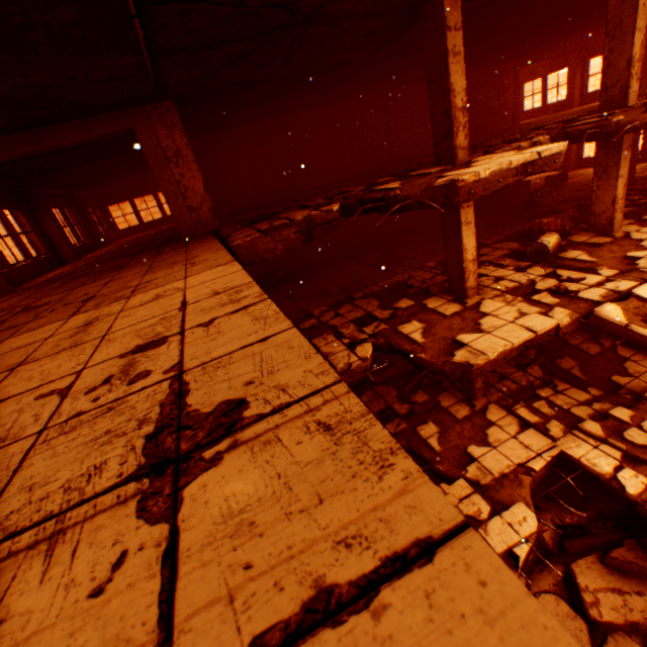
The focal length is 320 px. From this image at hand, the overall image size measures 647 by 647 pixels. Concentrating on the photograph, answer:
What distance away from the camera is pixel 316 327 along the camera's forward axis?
28.5 feet

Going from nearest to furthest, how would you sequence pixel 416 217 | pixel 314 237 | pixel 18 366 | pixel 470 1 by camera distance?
pixel 18 366 → pixel 314 237 → pixel 470 1 → pixel 416 217

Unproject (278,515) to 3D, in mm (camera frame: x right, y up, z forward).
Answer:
(-97, -415, 701)

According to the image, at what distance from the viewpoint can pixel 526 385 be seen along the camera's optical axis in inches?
359

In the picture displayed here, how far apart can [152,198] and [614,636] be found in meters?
44.0

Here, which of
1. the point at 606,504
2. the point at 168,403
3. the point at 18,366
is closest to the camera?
the point at 168,403

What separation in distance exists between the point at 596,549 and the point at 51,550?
999 cm

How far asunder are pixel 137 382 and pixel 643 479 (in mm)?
8794

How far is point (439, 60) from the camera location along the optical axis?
19.2 ft

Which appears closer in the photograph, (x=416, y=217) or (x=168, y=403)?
(x=168, y=403)

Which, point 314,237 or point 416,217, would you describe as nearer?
point 314,237

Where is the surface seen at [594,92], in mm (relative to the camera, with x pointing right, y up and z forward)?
(13438, 11436, 16016)

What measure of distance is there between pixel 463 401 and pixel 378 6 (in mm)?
8858

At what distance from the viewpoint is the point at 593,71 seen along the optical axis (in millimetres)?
52906

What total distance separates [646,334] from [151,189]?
74.7ft

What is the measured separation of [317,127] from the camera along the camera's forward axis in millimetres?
12523

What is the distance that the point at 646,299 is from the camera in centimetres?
607

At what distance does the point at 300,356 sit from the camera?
1290 millimetres

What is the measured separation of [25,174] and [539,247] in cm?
1422

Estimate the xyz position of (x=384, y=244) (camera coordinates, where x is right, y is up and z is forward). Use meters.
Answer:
(2.72, 3.53, 14.40)

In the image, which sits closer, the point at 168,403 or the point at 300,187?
the point at 168,403

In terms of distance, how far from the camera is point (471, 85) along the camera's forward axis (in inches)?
562

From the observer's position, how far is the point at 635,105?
744cm
